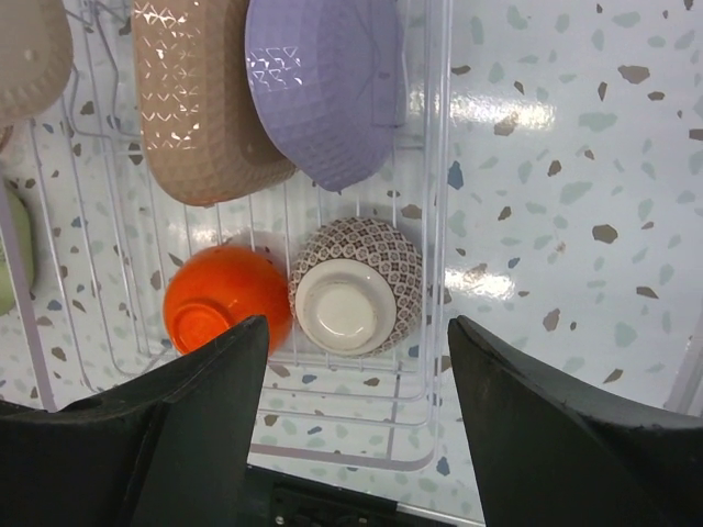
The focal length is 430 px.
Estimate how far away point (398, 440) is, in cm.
41.9
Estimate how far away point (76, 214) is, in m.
0.417
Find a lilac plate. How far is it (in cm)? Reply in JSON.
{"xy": [323, 57], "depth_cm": 19.4}
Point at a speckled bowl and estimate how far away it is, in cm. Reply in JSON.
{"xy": [357, 258], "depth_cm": 30.5}
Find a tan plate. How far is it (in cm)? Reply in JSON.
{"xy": [211, 153], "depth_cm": 21.1}
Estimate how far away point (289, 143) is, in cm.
21.5
